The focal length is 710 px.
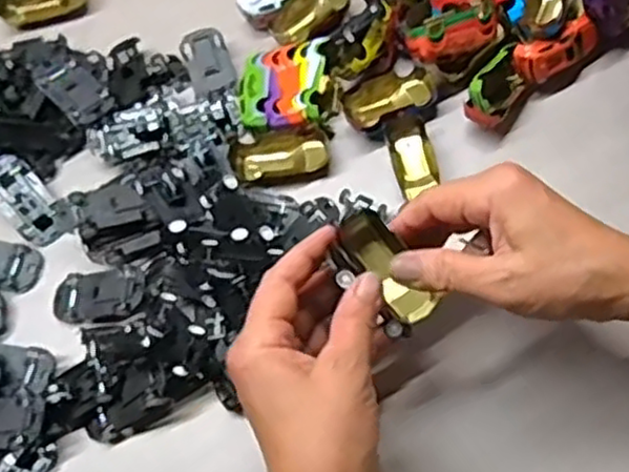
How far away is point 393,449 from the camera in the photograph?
16.12 inches

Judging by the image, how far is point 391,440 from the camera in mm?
411

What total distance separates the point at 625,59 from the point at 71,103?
0.38 metres

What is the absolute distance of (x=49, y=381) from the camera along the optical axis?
1.518ft

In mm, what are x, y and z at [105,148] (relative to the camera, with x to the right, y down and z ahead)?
(-132, -57, 523)

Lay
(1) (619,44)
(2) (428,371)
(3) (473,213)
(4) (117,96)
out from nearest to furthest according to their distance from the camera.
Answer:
(3) (473,213) → (2) (428,371) → (1) (619,44) → (4) (117,96)

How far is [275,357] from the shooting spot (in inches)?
13.29

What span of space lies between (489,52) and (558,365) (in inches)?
8.92

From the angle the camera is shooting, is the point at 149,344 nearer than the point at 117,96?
Yes

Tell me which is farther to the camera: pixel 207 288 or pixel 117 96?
pixel 117 96

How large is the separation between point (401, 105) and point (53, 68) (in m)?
0.24

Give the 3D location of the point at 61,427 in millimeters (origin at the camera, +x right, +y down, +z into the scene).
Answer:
(-143, 114, 460)

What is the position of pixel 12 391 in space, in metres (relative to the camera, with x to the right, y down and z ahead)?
(-0.171, 0.093, 0.467)

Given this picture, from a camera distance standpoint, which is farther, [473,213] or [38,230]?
[38,230]

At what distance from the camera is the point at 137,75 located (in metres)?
0.54

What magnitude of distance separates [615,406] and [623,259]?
0.13 metres

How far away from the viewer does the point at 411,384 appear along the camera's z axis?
0.42 meters

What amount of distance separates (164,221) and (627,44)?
33.7cm

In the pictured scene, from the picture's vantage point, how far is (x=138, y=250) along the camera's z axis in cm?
48.7

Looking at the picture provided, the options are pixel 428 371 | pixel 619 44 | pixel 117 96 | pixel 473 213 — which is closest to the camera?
pixel 473 213

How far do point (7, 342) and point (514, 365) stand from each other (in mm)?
312

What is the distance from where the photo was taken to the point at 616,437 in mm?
388

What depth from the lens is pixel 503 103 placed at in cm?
46.7
